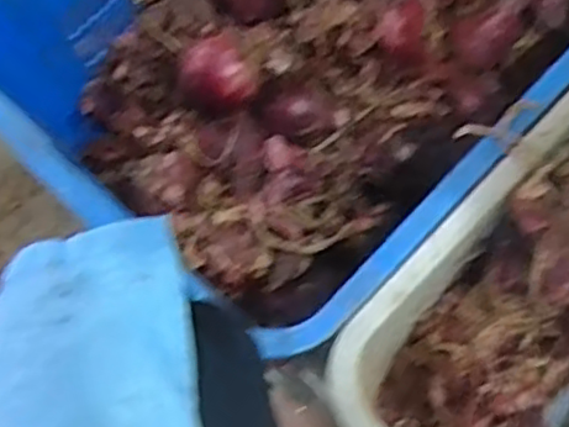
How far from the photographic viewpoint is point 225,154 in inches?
28.49

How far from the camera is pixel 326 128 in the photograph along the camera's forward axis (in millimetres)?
724

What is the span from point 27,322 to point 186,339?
0.085 metres

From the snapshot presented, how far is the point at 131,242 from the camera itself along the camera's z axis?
438mm

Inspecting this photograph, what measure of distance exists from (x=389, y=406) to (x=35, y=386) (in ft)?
1.336

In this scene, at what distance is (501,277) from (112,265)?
35.7 centimetres

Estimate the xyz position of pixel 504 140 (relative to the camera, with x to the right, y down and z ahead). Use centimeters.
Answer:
(16.8, -5.6, 57.6)

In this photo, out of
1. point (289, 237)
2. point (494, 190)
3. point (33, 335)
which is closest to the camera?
point (33, 335)

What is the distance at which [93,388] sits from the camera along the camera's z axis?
0.409 m

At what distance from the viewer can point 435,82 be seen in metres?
0.693

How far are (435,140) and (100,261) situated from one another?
39.8 centimetres

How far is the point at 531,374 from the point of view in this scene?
64.8 cm

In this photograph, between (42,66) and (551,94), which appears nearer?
(551,94)

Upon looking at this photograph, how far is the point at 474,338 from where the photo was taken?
670 millimetres

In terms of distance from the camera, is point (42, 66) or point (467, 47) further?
point (42, 66)

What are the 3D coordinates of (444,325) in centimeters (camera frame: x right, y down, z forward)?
(14.7, 10.2, 68.8)

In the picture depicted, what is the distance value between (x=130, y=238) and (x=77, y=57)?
0.434 m

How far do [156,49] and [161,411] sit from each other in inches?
17.79

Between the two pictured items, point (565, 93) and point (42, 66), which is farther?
point (42, 66)

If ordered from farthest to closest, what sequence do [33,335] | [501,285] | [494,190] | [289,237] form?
[289,237] > [501,285] > [494,190] > [33,335]

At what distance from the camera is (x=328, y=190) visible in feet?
2.389

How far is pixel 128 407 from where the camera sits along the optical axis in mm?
408

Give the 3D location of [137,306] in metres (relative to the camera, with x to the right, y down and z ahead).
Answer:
(-0.081, 0.052, 0.427)
